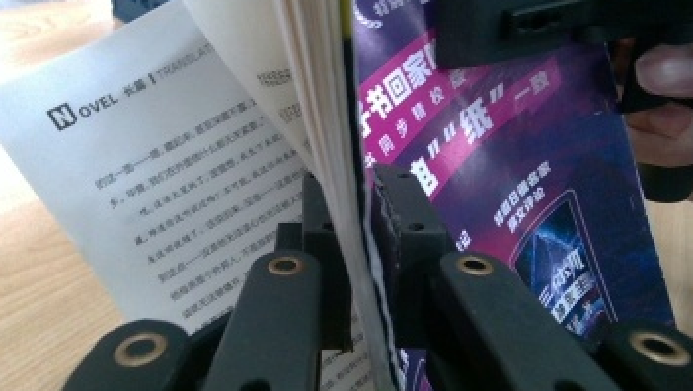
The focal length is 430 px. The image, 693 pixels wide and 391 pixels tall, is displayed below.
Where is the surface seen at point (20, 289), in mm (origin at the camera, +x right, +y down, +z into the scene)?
(-152, 44, 191)

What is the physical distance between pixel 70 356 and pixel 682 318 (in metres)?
0.336

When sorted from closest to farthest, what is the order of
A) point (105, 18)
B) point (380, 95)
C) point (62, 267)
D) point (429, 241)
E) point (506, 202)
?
point (429, 241)
point (380, 95)
point (506, 202)
point (62, 267)
point (105, 18)

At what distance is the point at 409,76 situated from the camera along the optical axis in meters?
0.135

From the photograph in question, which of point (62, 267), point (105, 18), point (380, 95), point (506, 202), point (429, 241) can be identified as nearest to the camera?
point (429, 241)

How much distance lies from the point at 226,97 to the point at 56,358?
0.133 metres

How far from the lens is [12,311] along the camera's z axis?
18.3 centimetres

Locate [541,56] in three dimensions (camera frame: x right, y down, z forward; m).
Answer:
(0.069, -0.050, 0.157)

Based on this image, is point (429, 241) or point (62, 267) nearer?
point (429, 241)

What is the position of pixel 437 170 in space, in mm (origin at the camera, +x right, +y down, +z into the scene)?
(28, -8, 135)

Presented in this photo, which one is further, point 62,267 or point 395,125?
point 62,267

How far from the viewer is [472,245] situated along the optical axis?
14.2cm

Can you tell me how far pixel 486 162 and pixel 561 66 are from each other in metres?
0.048

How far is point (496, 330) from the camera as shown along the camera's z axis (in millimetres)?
55

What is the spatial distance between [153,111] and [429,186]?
0.093 meters

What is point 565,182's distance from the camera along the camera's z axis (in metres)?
0.169

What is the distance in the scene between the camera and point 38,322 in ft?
0.596

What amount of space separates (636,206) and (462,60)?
109 millimetres

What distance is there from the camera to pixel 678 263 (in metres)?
0.308

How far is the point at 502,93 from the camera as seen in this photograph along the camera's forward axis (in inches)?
6.01

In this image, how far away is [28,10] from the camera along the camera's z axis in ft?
1.248

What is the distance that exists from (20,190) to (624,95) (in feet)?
0.974

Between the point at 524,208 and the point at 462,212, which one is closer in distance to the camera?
the point at 462,212
